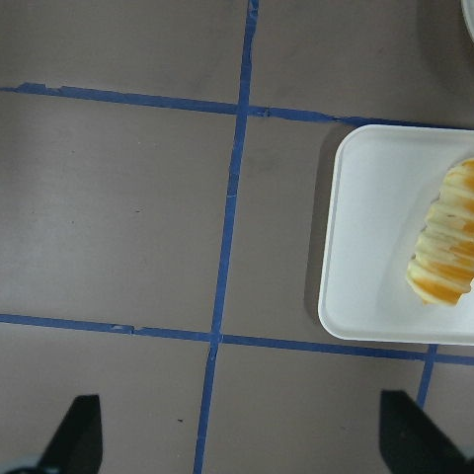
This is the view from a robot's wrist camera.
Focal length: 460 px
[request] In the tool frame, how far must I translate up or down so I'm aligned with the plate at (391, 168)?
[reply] 9.9 cm up
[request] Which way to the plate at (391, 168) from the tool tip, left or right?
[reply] right
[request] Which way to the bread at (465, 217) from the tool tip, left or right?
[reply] right
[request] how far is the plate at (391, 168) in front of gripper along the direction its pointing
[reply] around 30.4 cm
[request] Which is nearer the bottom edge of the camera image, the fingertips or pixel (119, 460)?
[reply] pixel (119, 460)
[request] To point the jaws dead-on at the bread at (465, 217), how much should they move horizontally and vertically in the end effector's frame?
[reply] 23.1 cm right / 5.1 cm up
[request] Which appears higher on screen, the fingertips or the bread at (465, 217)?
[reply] the bread at (465, 217)
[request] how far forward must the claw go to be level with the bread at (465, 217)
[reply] around 27.0 cm
